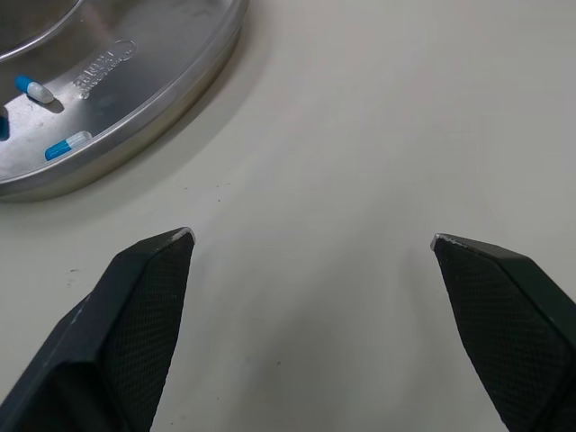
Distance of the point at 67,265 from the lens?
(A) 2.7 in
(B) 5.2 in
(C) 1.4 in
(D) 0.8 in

B

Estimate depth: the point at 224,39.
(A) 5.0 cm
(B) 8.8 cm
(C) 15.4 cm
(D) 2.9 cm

C

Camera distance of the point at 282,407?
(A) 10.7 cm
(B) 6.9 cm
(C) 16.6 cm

A

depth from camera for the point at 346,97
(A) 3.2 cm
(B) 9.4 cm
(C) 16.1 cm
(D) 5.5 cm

C

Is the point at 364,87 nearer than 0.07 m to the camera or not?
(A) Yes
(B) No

B

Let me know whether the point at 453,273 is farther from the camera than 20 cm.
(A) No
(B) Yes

A

